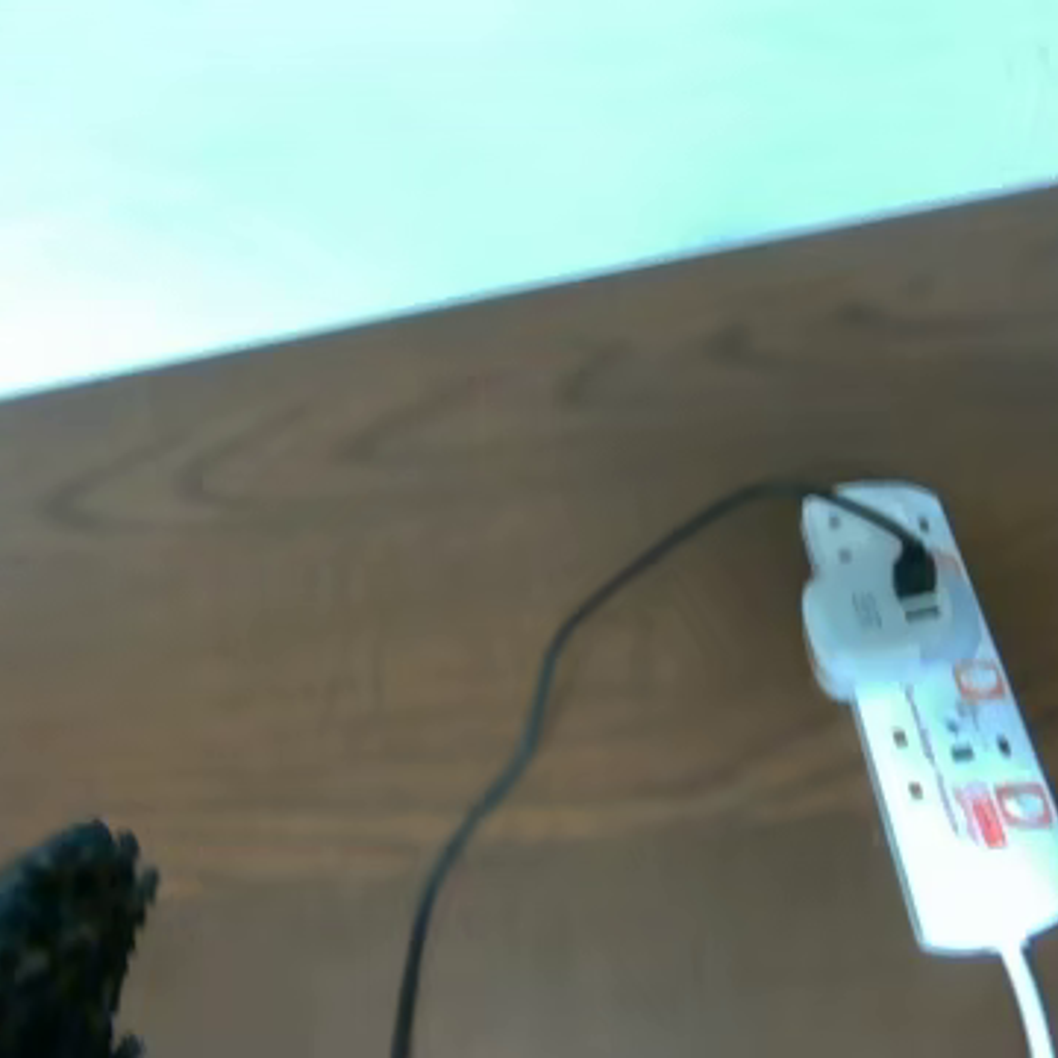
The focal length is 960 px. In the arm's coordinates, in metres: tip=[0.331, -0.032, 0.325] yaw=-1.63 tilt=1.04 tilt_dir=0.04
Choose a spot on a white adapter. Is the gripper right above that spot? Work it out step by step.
White adapter: at (903, 650)
Where the gripper would land: below the picture
Gap right in the picture ≈ 0.088 m
Gap up in the picture ≈ 0.149 m
Picture right, in the arm's axes = (cos(yaw), sin(yaw)) = (cos(-1.63), sin(-1.63)) = (-0.059, -0.998)
Picture up, in the arm's axes = (-sin(yaw), cos(yaw)) = (0.998, -0.059)
Move = gap right × picture right + gap up × picture up = 0.088 × (-0.059, -0.998) + 0.149 × (0.998, -0.059) = (0.144, -0.097) m
Goal = tip + move = (0.331, -0.032) + (0.144, -0.097) = (0.475, -0.129) m
Distance to move = √(0.144² + (-0.097)²) = 0.174 m
Lined up (within 0.02 m)? 0.174 ≥ 0.02, so no
